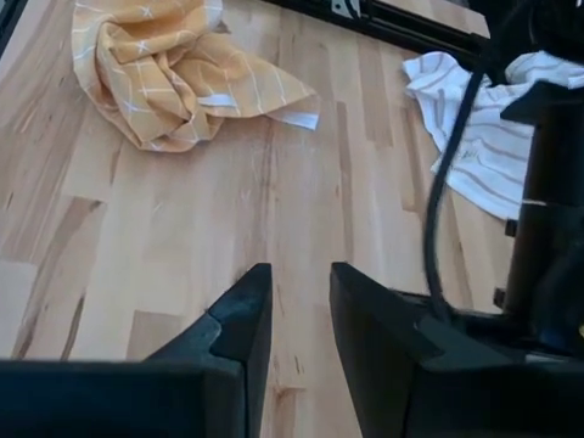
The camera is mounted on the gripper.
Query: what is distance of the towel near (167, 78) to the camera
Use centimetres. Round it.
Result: ~38 cm
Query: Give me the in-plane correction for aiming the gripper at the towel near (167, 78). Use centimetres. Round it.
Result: 11 cm left; 5 cm up
